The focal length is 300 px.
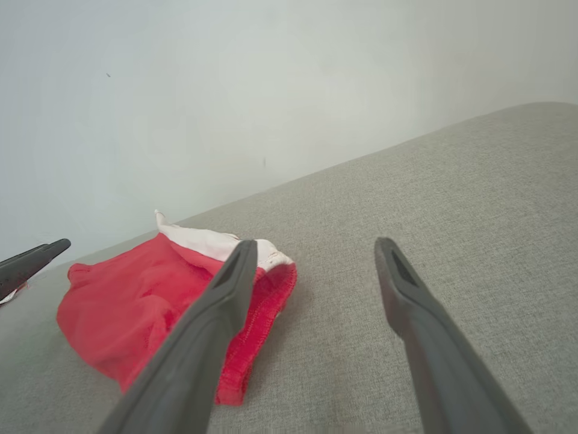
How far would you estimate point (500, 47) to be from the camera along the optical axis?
1.593ft

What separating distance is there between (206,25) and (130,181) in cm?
34.5

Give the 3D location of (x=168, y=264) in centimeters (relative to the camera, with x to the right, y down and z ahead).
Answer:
(-12.0, 4.9, 31.2)

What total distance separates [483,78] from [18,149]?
3.028 feet

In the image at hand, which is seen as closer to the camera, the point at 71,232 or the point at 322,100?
the point at 322,100

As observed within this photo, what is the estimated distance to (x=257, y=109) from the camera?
1.911 feet

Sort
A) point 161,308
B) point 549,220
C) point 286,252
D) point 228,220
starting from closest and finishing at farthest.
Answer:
point 549,220, point 161,308, point 286,252, point 228,220

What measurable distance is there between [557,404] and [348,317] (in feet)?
0.39

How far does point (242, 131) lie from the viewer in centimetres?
60.5

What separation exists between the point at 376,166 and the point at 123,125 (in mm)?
503

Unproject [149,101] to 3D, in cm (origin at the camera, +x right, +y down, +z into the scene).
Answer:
(-25.3, -21.1, 59.5)

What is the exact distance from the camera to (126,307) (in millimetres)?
281

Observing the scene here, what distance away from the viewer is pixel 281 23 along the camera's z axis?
515mm

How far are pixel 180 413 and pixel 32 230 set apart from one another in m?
0.91

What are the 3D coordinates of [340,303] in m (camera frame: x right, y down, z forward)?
(0.038, 0.063, 0.210)

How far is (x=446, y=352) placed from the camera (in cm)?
6.0

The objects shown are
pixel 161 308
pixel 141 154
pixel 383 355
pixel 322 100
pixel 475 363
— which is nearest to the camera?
pixel 475 363

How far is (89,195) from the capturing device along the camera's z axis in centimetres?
70.2

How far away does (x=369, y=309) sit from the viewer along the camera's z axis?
0.20 meters

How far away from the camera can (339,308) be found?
0.674ft

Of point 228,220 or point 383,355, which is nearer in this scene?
point 383,355

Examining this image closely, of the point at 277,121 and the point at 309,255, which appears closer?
the point at 309,255

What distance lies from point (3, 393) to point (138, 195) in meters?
0.46
